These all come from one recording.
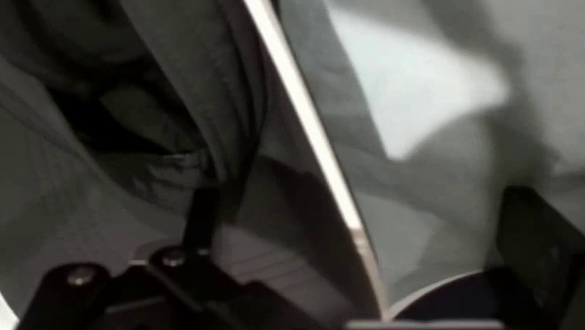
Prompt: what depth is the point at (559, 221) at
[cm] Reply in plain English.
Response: The camera is 13.9 cm from the point at (559, 221).

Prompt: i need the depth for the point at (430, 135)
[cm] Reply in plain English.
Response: The depth is 15.8 cm.

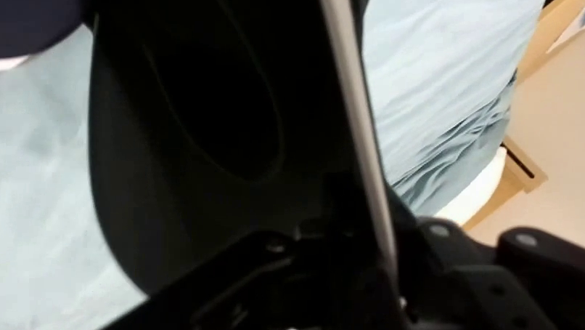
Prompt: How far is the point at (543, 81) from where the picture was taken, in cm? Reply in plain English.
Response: I'd say 163.7 cm.

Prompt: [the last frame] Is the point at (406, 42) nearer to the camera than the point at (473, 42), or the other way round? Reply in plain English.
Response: The point at (406, 42) is closer to the camera.

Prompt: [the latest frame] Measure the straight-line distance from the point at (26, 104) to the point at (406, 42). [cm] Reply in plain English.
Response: Around 36.6 cm.

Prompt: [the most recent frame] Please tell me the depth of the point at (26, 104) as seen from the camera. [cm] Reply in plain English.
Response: 26.6 cm, roughly.

